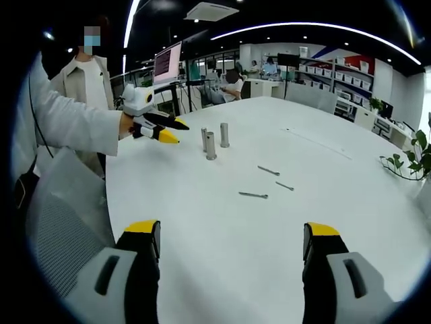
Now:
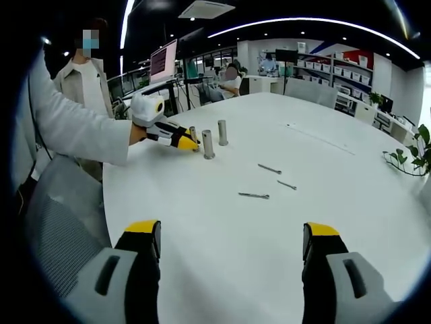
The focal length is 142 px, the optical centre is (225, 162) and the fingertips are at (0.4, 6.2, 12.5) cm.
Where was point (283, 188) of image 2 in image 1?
[281, 189]
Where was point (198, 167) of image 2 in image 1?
[200, 167]
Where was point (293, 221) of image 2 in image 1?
[290, 220]
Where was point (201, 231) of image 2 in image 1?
[202, 227]
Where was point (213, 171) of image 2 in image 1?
[214, 172]
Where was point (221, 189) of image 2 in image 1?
[222, 188]
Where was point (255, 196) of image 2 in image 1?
[254, 196]
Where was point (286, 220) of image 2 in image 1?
[284, 221]
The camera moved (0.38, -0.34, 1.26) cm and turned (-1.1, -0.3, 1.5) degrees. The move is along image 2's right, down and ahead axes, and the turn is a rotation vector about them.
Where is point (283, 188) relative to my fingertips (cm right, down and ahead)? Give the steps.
Same point in image 1: (281, 189)
Lens distortion: small
Without the rotation = (281, 189) rotated by (1.1, 0.3, -1.5) degrees = (282, 185)
Parallax in y = 185 - 188 = -3 px, too small to triangulate
Estimated depth ≈ 23.5 cm
Right of the camera ≈ 10.2 cm
Down from the camera ≈ 4.7 cm
Offset = (right, down, depth) - fingertips = (10.2, 4.7, 23.5) - (0.4, 6.2, 12.5) = (9.8, -1.5, 11.0) cm
Between the fingers? no
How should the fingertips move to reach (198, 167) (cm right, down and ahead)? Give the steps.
Same point in image 1: (200, 167)
Lens distortion: small
Without the rotation = (200, 167) rotated by (1.1, 0.3, -1.5) degrees = (201, 165)
Parallax in x = 201 - 198 = 3 px, too small to triangulate
Estimated depth ≈ 30.4 cm
Right of the camera = (x - centre x) × depth / focal length = (198 - 225) × 30.4 / 142 = -5.8 cm
Down from the camera = (y - centre y) × depth / focal length = (167 - 162) × 30.4 / 142 = 1.1 cm
Offset = (right, down, depth) - fingertips = (-5.8, 1.1, 30.4) - (0.4, 6.2, 12.5) = (-6.2, -5.1, 17.9) cm
Between the fingers? no
